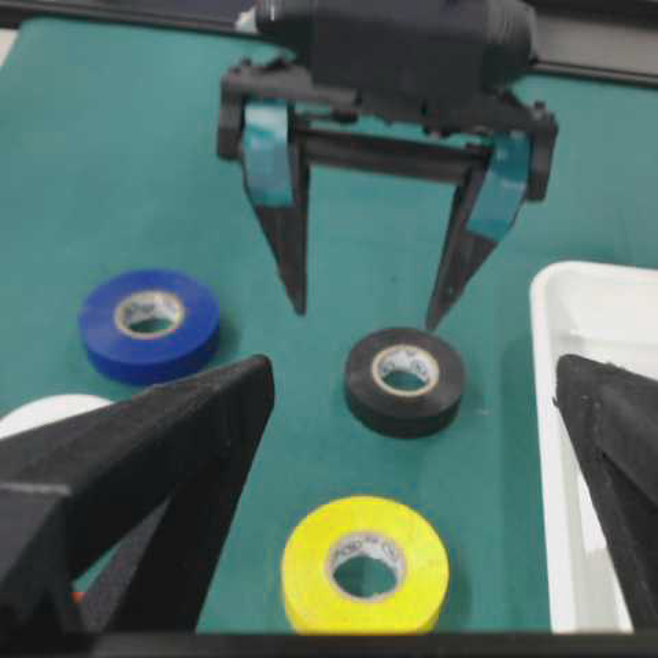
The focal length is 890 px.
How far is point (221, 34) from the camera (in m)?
0.736
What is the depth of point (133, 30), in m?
0.724
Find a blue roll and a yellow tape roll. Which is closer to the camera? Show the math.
Blue roll: at (151, 322), depth ≈ 49.9 cm
Yellow tape roll: at (379, 528), depth ≈ 40.3 cm
Compare the depths: 40.3 < 49.9
Closer to the camera: yellow tape roll
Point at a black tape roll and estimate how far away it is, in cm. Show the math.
Location: (391, 405)
Edges: (346, 382), (464, 382)
Size in the image = 464 - 346 = 118 px
Physical size ≈ 6.2 cm
Distance = focal length * physical size / size in the image = 890 * 6.2 / 118 = 46.8 cm
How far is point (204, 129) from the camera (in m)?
0.637
